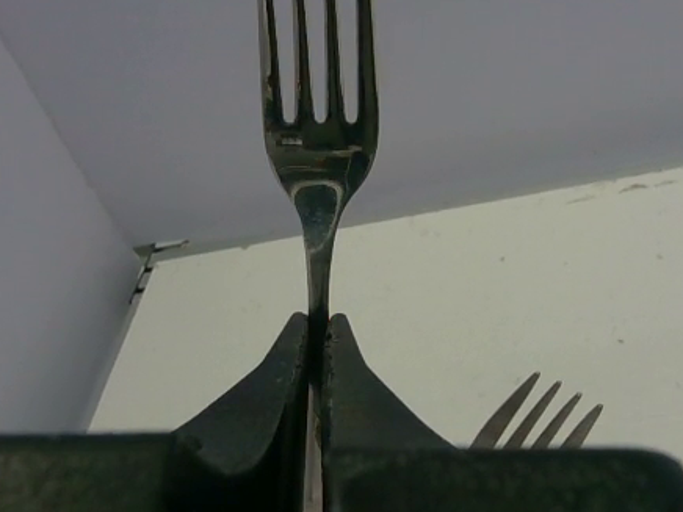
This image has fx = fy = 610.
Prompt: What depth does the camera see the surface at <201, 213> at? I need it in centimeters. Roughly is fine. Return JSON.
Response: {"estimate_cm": 59}

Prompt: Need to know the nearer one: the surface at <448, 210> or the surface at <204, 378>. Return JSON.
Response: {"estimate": "surface at <204, 378>"}

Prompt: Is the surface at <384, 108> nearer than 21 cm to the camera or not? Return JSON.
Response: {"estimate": false}

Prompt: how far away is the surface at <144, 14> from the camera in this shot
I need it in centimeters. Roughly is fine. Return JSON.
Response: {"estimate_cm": 47}

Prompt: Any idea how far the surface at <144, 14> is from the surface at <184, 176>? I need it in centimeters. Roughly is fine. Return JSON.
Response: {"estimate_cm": 15}

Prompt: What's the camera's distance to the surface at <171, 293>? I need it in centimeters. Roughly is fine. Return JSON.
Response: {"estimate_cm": 53}

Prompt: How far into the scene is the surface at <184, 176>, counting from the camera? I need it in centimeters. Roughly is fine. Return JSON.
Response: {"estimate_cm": 56}

